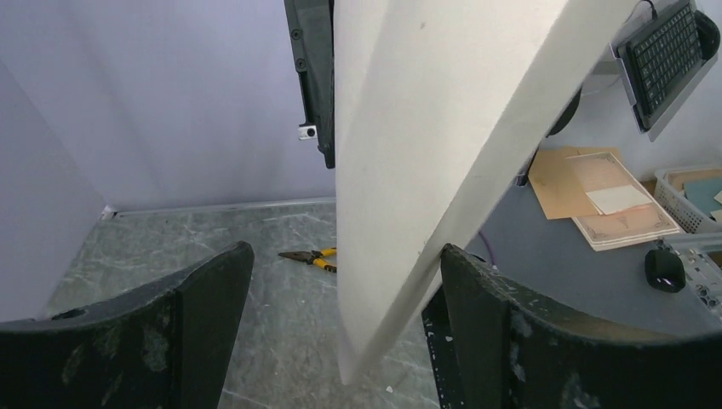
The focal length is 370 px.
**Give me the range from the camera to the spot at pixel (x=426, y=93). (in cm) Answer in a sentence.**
The camera is 13.2 cm from the spot at pixel (x=426, y=93).

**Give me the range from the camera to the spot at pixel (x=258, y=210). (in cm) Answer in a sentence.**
The camera is 86.1 cm from the spot at pixel (x=258, y=210).

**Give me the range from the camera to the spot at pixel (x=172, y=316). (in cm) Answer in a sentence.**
The camera is 8.6 cm from the spot at pixel (x=172, y=316).

